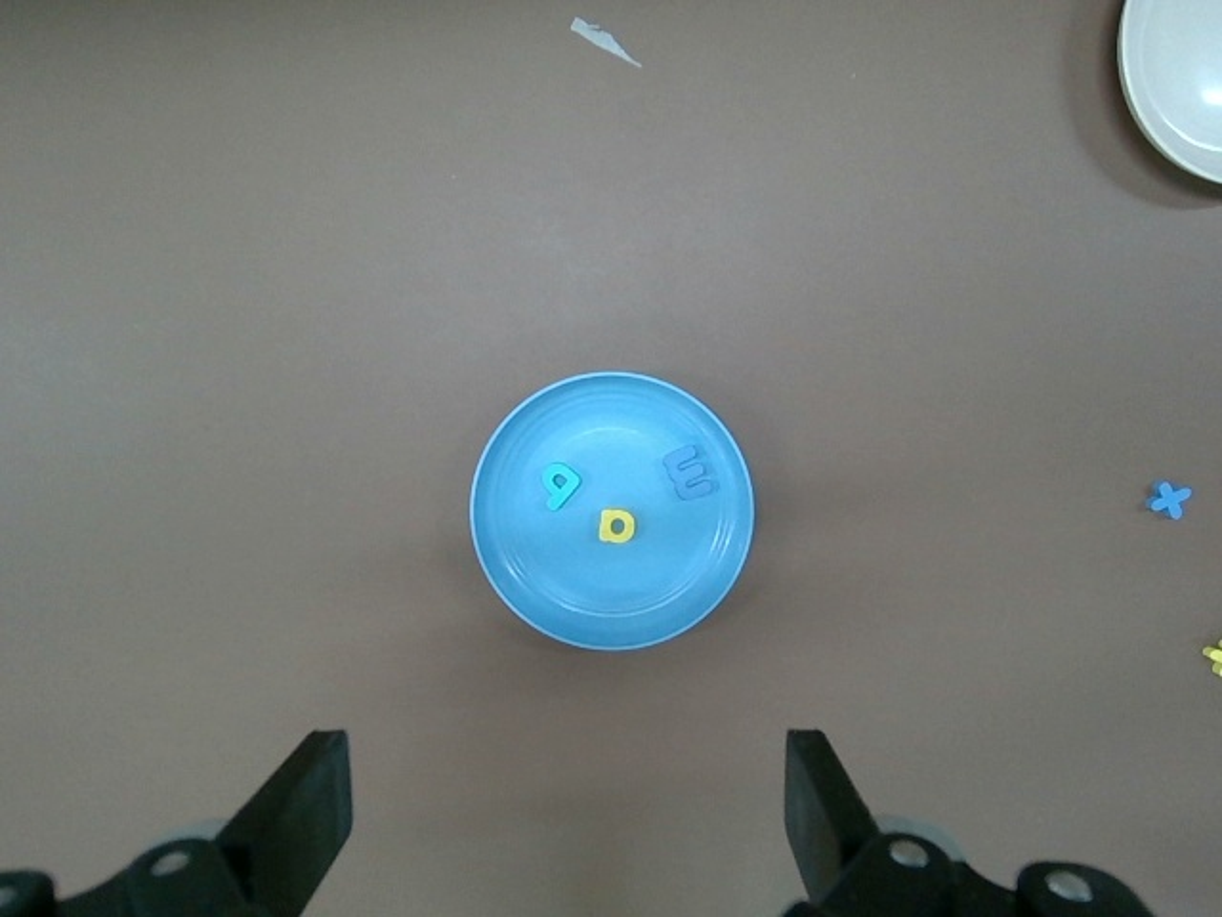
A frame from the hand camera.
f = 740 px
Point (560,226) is 0.0 cm above the table.
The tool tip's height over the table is 37.6 cm.
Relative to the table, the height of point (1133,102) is 2.0 cm.
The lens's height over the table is 53.1 cm.
